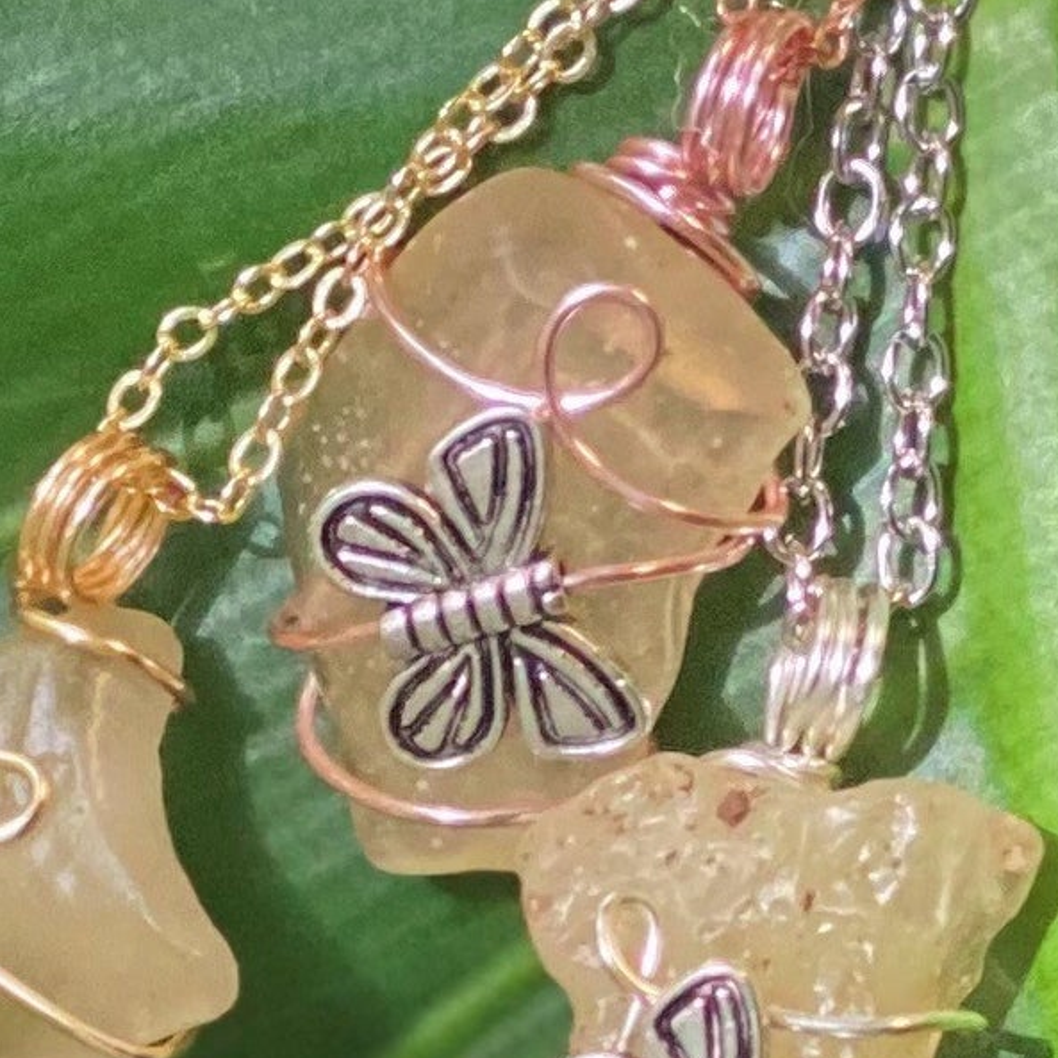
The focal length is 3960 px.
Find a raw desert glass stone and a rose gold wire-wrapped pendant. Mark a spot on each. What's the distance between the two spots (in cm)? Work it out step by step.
Raw desert glass stone: at (586, 520), depth ~ 14.7 cm
Rose gold wire-wrapped pendant: at (536, 477), depth ~ 14.6 cm
Offset across the image ~ 0.2 cm
Depth offset = 14.7 - 14.6 = 0.1 cm
Straight-line distance = sqrt(offset across the image**2 + depth offset**2) = sqrt(0.2**2 + 0.1**2) = 0.2 cm
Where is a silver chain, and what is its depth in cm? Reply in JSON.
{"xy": [894, 209], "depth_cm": 14.8}
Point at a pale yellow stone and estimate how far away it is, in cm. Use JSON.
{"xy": [798, 950], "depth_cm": 14.2}
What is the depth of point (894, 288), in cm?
14.7
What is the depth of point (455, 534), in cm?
14.6
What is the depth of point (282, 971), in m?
0.154
